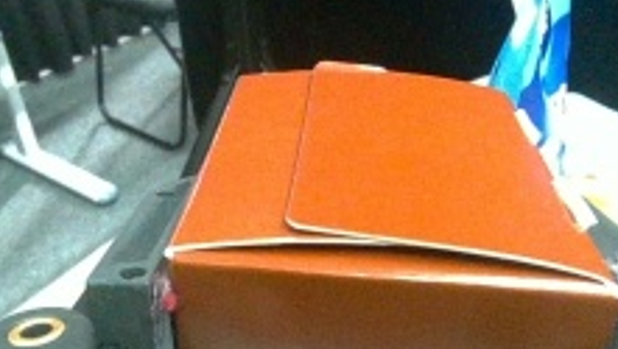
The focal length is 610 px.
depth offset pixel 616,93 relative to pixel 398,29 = -0.2 metres.
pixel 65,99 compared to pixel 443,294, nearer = Pixel 443,294.
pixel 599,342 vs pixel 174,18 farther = Pixel 174,18.
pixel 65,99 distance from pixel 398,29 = 1.3 metres.
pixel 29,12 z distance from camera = 2.2 metres.
